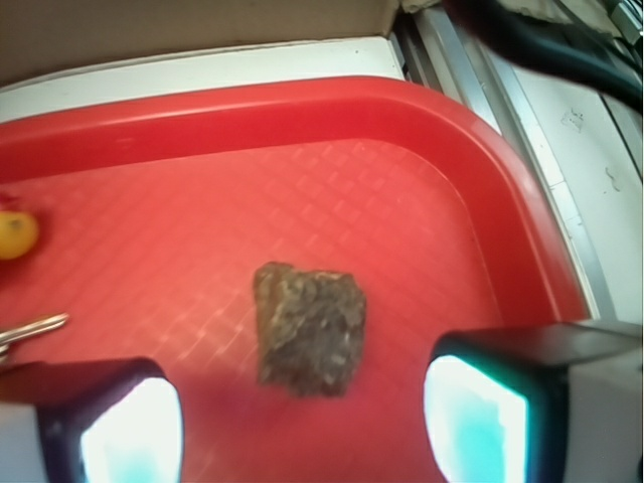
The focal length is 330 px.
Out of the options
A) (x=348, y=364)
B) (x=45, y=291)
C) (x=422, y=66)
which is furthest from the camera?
(x=422, y=66)

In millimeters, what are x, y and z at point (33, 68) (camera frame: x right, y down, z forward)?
(-131, -86, 145)

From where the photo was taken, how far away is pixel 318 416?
9.9 centimetres

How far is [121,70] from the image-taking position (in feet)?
0.50

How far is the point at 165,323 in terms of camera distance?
106 millimetres

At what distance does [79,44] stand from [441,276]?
18.5cm

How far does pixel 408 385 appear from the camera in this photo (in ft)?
0.34

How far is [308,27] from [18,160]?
13.8 centimetres

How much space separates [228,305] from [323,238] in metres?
0.04

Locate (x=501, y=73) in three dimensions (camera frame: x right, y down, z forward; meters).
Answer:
(0.084, -0.074, 0.136)

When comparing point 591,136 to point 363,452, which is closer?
point 363,452

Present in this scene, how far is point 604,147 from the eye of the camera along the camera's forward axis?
6.11 inches

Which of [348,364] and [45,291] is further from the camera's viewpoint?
[45,291]

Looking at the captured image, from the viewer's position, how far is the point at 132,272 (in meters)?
0.11

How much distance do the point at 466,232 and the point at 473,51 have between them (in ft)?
0.28

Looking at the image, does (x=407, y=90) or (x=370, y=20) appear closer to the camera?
(x=407, y=90)

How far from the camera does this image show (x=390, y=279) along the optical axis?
0.372 feet

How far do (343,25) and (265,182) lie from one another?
9.8 centimetres

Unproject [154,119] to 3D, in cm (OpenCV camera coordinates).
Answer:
(-5.3, -4.5, 11.5)

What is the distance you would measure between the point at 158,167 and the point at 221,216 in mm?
32

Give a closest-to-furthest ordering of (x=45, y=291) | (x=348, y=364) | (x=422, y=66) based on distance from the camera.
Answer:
(x=348, y=364)
(x=45, y=291)
(x=422, y=66)

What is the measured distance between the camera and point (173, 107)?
116 millimetres

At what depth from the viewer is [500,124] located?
0.13 m
